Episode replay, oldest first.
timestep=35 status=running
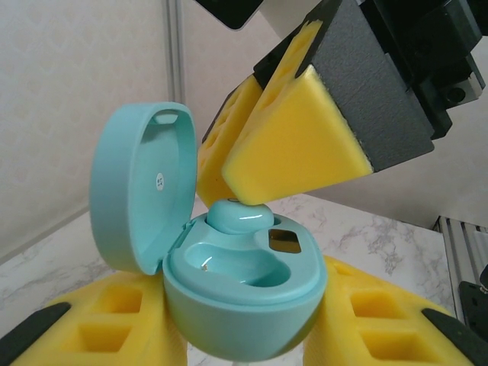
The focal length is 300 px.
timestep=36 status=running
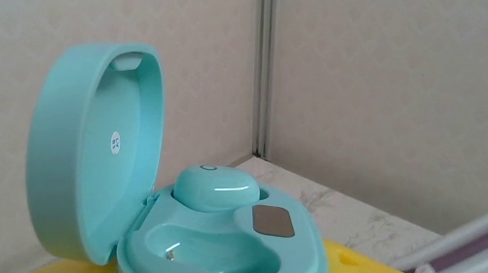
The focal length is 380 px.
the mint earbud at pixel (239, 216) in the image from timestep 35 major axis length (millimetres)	20
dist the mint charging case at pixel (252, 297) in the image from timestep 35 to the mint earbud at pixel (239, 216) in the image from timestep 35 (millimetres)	35
